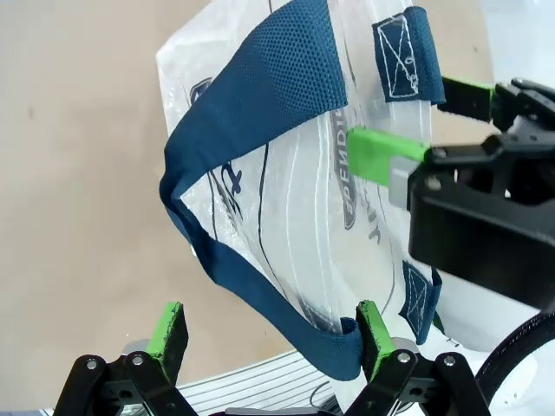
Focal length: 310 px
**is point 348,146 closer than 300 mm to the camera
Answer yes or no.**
Yes

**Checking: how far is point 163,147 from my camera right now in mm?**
Its depth is about 330 mm.

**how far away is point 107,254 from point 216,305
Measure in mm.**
It's about 154 mm.

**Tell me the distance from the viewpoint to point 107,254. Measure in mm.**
I'd estimate 330 mm.

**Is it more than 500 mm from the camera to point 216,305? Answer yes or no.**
No

